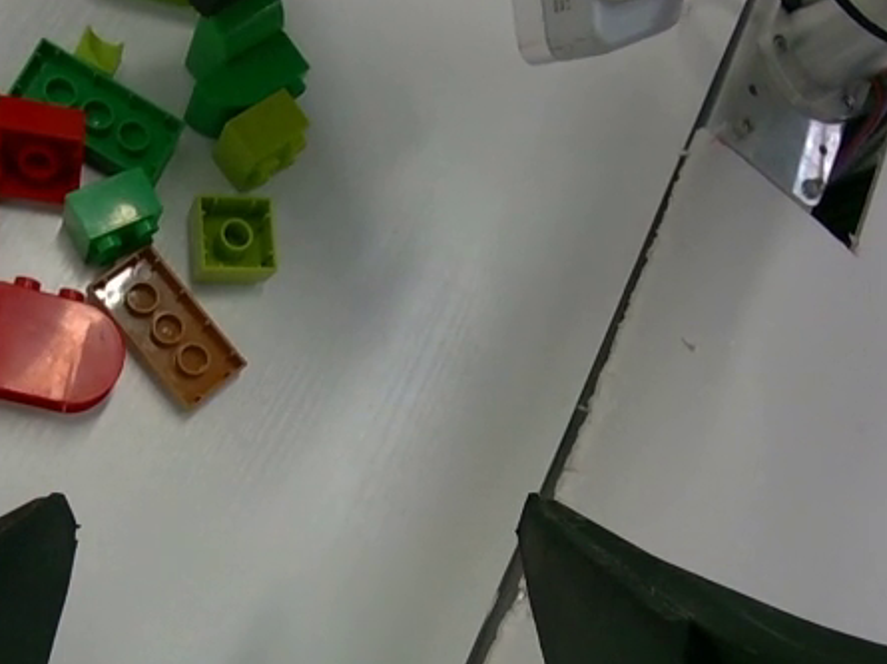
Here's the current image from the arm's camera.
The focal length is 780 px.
To fit around the green lego near [230, 230], the fingers should spread 0.03 meters.
The estimated depth of the green lego near [230, 230] from the camera is 0.32 meters.
The green lego near [230, 230] lies at a distance from the green brick near [132, 132] of about 0.06 meters.
